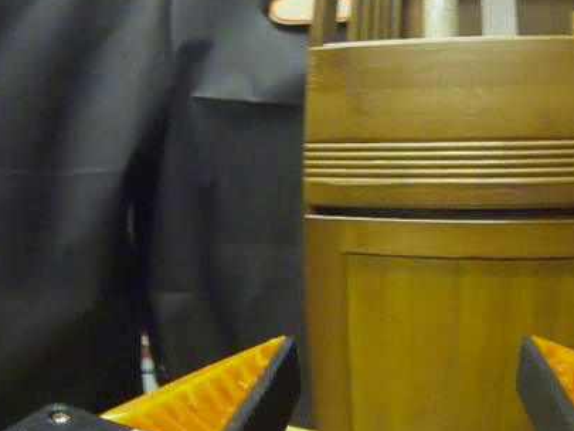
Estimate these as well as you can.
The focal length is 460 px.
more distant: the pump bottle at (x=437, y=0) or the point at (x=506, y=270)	The pump bottle at (x=437, y=0)
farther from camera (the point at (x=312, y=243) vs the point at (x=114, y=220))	The point at (x=114, y=220)
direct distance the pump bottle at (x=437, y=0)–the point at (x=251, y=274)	64.8 cm
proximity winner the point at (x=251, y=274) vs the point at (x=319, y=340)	The point at (x=319, y=340)
